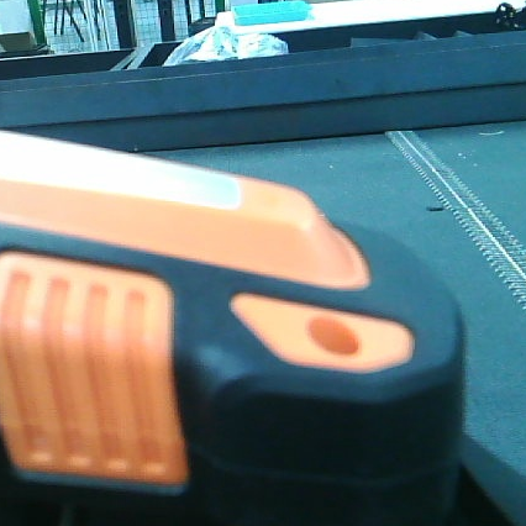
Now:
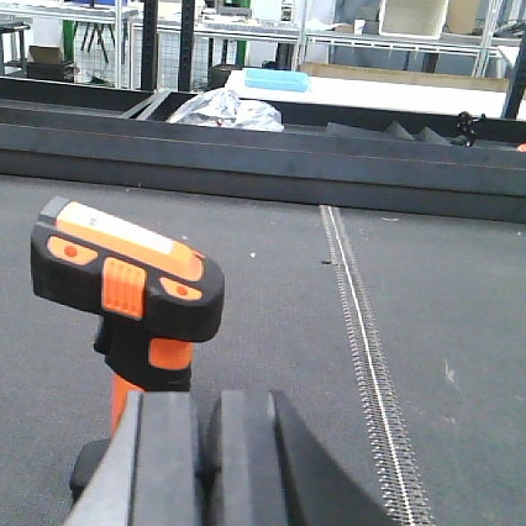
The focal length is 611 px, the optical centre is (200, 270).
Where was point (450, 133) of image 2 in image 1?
[489, 31]
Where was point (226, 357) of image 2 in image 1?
hidden
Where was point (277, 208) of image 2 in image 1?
[329, 145]
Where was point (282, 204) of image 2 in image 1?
[334, 140]
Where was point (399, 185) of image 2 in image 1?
[496, 84]
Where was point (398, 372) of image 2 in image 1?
out of view
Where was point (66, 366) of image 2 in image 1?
hidden
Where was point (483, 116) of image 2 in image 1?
out of view
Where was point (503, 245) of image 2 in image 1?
out of view
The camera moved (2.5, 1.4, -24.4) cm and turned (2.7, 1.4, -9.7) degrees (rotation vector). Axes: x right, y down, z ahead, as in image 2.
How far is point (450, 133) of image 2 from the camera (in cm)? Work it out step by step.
Match in image 1: (489, 31)
Lens distortion: small
Corrected for the turn = (489, 31) rotated by (-2.7, -1.4, 9.7) degrees = (499, 115)
Disparity in x = 499 - 450 = 49 px
Pixels from centre = 499 - 200 = 299 px
Depth = (focal length * move right - pixels from centre * move ahead) / disparity = (611 * 2.5 - 299 * (-24.4)) / 49 = (1527.5 - (-7295.6)) / 49 = 8823.1 / 49 = 180.1 cm
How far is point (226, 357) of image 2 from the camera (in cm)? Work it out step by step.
Match in image 1: hidden, so can't triangulate
Depth ~ 54.3 cm
